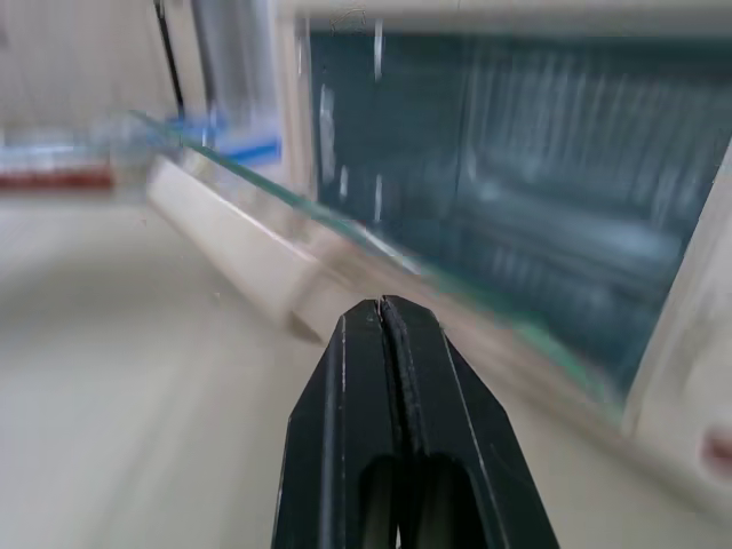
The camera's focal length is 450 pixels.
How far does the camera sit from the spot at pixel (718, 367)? 144mm
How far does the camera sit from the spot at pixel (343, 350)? 72mm
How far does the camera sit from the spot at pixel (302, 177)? 333mm
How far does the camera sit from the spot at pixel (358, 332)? 76mm
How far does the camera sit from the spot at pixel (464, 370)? 69mm
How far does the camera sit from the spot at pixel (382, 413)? 60mm
